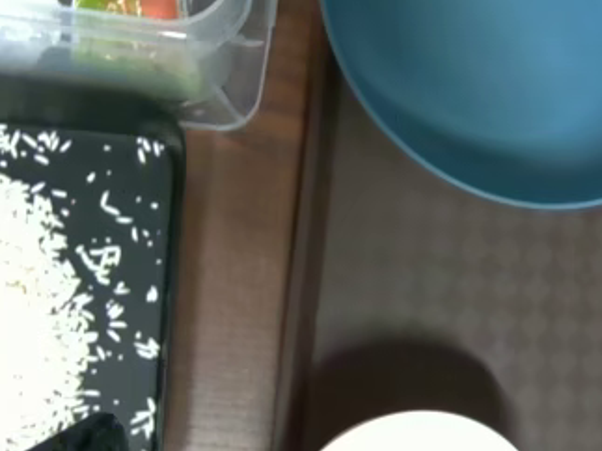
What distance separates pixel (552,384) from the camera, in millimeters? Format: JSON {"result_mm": 288}
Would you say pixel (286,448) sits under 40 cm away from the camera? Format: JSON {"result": true}
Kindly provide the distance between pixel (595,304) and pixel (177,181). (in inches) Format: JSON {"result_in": 8.5}
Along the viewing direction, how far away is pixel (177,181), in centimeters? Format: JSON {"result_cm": 28.7}
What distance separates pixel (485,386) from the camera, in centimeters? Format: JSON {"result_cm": 28.6}
